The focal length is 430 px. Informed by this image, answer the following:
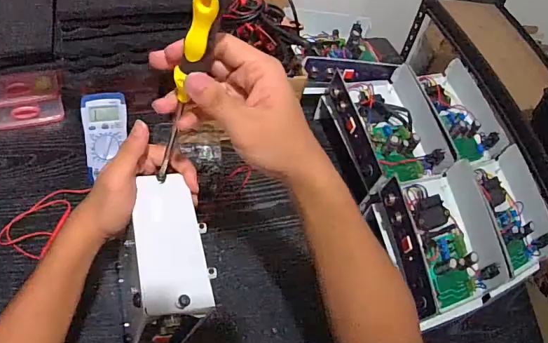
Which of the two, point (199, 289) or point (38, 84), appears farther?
point (38, 84)

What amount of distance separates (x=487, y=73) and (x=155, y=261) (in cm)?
79.5

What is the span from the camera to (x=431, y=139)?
2.270ft

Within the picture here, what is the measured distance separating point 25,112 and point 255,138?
1.608 feet

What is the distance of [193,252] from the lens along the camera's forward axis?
378 millimetres

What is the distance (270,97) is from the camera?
0.327 metres

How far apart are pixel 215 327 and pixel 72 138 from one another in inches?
15.36

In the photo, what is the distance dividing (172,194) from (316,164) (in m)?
0.146

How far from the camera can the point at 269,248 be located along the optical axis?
62.8cm

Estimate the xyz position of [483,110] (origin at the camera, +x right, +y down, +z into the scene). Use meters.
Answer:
(0.406, -0.093, 0.744)

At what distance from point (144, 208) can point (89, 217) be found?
0.052 m

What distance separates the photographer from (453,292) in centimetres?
56.2

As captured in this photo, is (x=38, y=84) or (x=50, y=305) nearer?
(x=50, y=305)

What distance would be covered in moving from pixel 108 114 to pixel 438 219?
51.5 centimetres

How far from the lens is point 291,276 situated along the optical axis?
2.009ft

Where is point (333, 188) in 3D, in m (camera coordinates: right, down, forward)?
(0.050, 0.015, 0.358)

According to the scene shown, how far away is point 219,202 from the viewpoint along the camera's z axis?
2.115ft

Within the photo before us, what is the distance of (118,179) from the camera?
1.181 feet

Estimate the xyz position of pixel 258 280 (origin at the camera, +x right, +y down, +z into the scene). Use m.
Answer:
(-0.015, 0.152, 0.598)

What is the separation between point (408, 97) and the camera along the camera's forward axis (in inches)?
28.86
